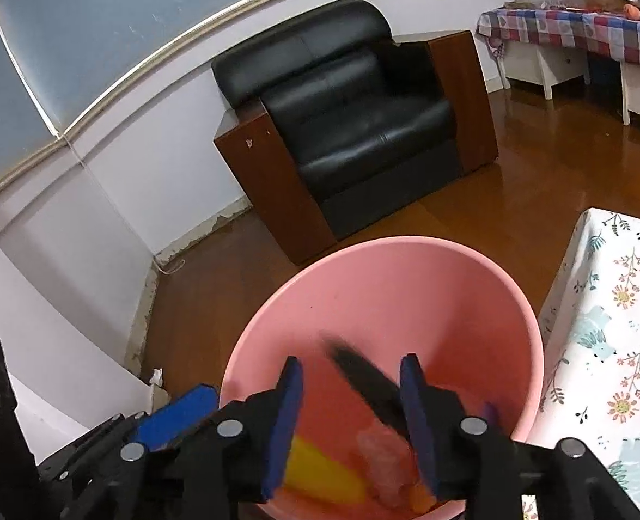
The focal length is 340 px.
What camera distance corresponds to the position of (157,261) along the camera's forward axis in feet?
6.00

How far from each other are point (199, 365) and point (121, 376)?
293 mm

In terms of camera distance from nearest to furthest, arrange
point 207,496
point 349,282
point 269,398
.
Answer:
point 207,496, point 269,398, point 349,282

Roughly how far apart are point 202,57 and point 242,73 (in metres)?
0.26

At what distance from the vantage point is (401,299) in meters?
0.30

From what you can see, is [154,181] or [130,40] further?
[154,181]

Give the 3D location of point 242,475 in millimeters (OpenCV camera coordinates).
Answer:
(-20, 51, 67)

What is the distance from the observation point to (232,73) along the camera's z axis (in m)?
1.28

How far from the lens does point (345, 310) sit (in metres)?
0.31

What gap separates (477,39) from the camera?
4.963 ft

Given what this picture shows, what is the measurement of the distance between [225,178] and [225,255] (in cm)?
44.0

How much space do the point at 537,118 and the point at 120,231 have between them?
7.300ft

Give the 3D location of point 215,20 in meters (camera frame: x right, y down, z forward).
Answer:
(-0.512, -1.107, 1.210)

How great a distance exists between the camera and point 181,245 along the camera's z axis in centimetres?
185.1

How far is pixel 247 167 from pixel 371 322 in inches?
30.93

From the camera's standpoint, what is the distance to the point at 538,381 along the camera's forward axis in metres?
0.14

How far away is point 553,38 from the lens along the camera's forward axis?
3.476 feet

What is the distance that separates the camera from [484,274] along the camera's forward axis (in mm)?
208

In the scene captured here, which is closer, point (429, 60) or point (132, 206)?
point (429, 60)

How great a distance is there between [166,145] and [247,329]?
1592mm

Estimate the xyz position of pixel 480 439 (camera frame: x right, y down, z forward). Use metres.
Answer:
(0.038, 0.044, 0.066)

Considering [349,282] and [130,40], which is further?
[130,40]

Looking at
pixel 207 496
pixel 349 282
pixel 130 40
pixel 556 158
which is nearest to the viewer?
pixel 207 496
